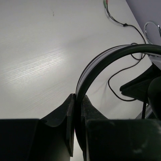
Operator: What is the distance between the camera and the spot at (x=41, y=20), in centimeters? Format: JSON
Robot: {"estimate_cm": 44.9}
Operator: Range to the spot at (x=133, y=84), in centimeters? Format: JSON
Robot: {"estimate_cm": 29.2}
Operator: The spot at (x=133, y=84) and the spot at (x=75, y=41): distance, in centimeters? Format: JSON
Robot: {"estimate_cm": 28.9}
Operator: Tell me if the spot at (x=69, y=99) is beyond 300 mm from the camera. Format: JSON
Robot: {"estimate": false}
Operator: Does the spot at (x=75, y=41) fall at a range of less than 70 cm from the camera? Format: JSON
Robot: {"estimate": true}
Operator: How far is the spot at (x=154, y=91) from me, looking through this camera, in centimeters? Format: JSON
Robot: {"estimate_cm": 16.6}
